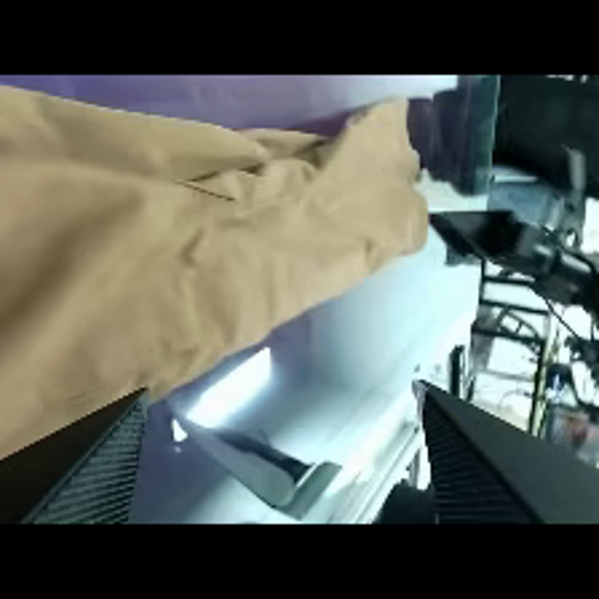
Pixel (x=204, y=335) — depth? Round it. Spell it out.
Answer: Sixteen inches.
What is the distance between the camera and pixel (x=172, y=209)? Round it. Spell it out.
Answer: Fourteen inches.
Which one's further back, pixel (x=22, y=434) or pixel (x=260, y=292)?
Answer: Pixel (x=260, y=292).
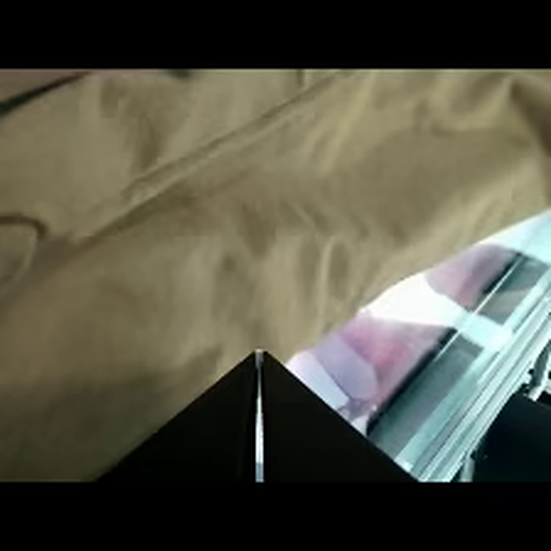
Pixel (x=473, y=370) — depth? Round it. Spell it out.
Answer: Twenty-one inches.
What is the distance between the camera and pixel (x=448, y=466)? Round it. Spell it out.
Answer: Twenty-two inches.
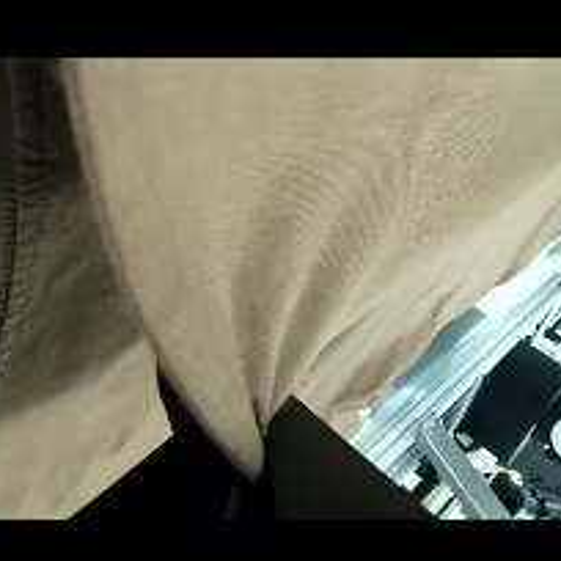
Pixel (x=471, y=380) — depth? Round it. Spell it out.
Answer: Twenty-nine inches.
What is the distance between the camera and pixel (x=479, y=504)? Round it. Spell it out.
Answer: Twenty-four inches.
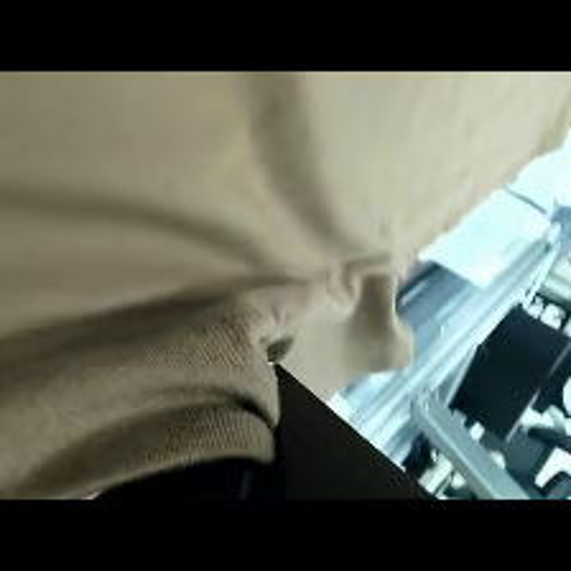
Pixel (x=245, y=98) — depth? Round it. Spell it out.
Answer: Six inches.
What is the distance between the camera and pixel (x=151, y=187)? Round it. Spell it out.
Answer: Six inches.
